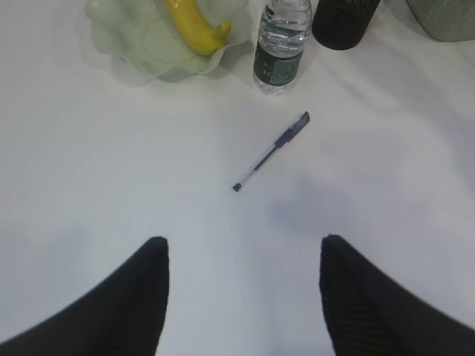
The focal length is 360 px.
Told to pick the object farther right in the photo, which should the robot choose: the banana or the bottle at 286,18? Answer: the bottle
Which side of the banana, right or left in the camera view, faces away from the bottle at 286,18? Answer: left
